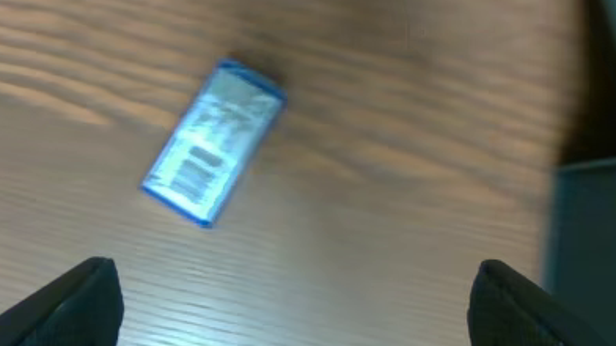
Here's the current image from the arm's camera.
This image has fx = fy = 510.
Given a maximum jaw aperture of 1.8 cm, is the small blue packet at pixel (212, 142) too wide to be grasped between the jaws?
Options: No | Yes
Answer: Yes
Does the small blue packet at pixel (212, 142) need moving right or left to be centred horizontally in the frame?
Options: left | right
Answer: right
